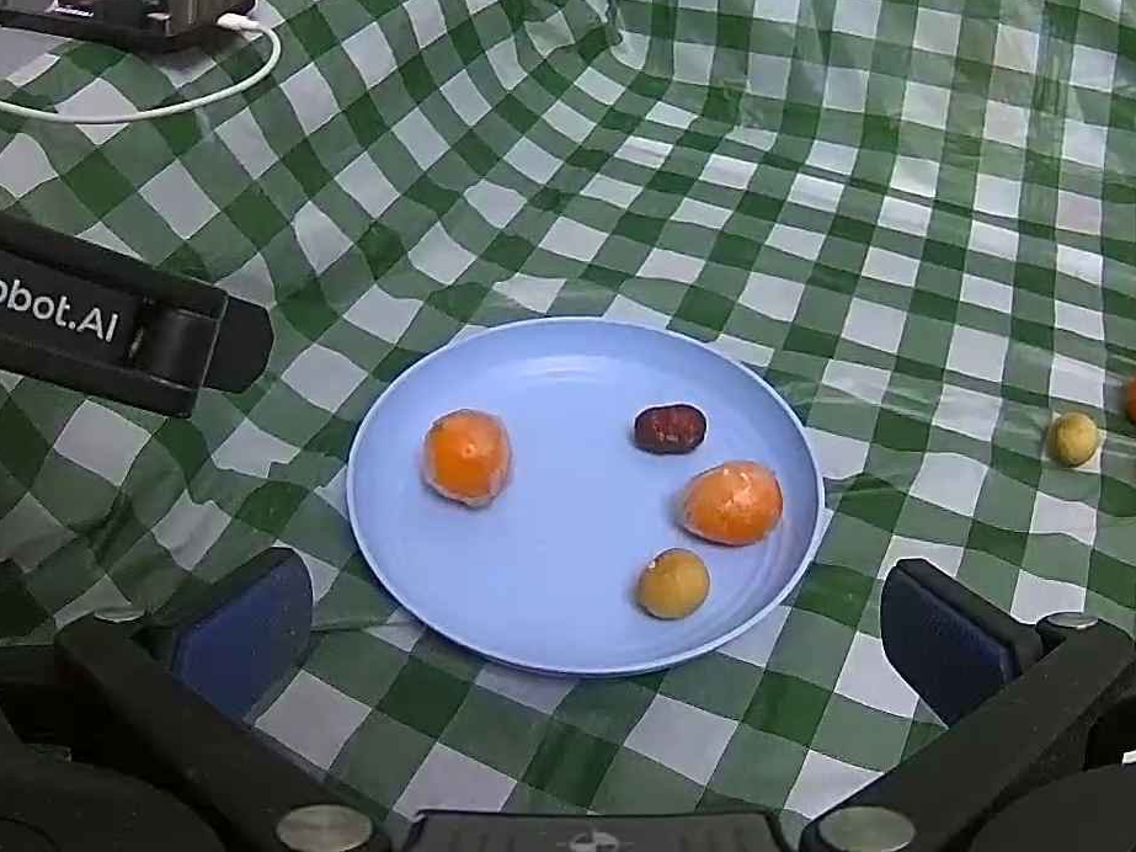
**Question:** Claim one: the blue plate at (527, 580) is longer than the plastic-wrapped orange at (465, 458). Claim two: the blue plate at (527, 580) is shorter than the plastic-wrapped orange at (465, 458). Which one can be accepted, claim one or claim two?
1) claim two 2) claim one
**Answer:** 2)

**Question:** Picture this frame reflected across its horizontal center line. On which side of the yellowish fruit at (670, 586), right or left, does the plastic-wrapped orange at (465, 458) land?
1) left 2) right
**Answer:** 1)

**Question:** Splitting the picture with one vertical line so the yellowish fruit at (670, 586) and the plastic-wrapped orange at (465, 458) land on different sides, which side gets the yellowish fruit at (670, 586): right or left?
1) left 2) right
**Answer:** 2)

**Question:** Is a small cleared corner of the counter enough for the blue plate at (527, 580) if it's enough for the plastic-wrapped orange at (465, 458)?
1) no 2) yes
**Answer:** 1)

